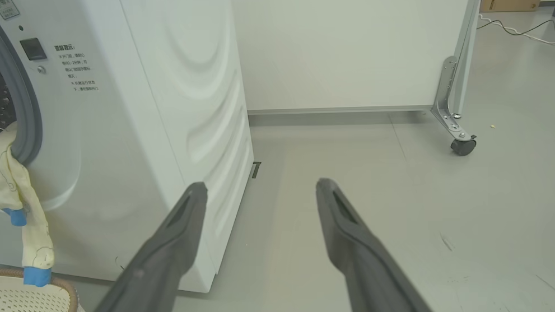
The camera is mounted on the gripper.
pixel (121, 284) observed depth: 0.07 m
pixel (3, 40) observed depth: 0.27 m
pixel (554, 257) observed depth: 0.54 m
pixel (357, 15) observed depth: 0.81 m
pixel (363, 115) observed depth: 1.07 m
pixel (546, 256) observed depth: 0.55 m
